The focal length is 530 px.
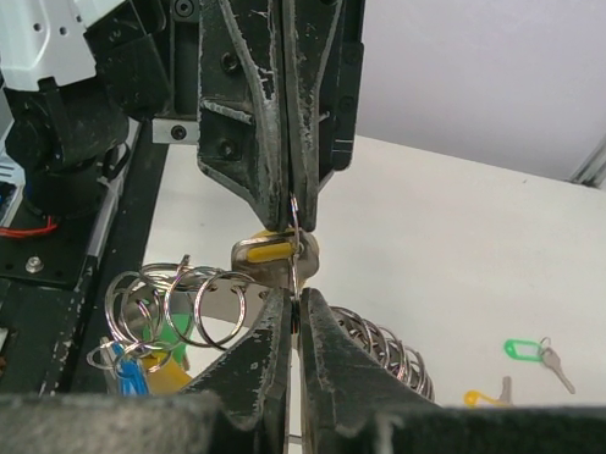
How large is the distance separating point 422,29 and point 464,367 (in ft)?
1.510

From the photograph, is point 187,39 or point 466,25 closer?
point 187,39

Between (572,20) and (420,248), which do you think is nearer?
(420,248)

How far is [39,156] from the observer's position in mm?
412

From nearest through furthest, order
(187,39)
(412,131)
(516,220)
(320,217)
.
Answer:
1. (187,39)
2. (320,217)
3. (516,220)
4. (412,131)

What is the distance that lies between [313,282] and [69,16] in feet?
1.044

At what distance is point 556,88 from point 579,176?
191 mm

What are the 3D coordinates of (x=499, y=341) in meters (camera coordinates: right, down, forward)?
(0.208, 0.121, 0.554)

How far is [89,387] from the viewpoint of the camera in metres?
0.407

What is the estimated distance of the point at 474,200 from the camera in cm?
72.3

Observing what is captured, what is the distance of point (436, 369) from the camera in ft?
1.656

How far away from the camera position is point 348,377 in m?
0.084

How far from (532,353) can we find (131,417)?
1.943ft

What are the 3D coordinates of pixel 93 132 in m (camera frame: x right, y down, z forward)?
(-0.168, -0.076, 0.423)

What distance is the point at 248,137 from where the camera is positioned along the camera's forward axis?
7.28 inches

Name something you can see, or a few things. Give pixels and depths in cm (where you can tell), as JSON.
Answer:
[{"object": "keyring", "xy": [171, 305]}, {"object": "orange-tagged key", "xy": [269, 247], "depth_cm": 14.6}]

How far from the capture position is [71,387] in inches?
15.93

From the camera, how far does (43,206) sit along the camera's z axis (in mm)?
475
